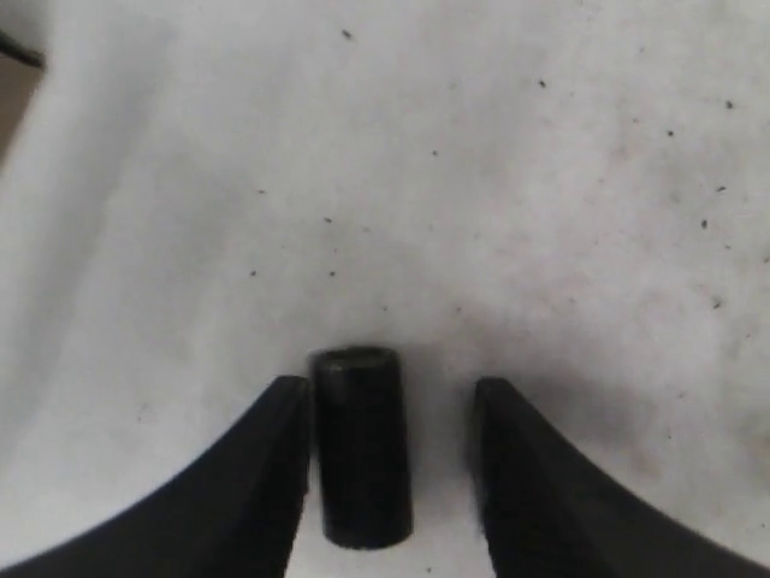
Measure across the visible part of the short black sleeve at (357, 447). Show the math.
True size ≈ 1.8 cm
Edge pixels: (317, 451), (407, 444)
Size in the image = √((407 − 317)² + (451 − 444)²) = 90 px
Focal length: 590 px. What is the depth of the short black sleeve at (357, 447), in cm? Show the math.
Distance = focal length × true size ÷ size in the image = 590 × 1.8 ÷ 90 = 11.8 cm
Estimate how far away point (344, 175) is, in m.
0.13
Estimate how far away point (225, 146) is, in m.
0.13
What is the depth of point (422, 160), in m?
0.13
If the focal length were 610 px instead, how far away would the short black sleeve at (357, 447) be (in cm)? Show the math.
Distance = focal length × true size ÷ size in the image = 610 × 1.8 ÷ 90 = 12.2 cm
